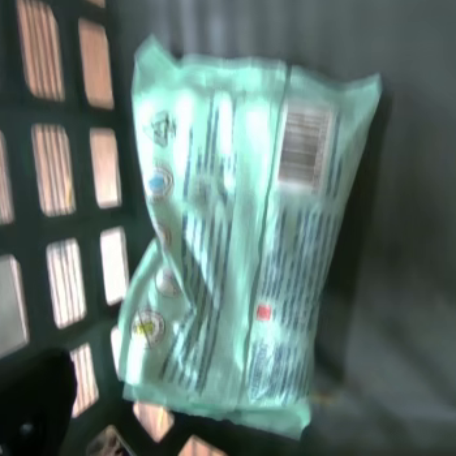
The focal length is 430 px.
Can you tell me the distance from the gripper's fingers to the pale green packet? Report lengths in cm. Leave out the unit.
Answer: 7.8
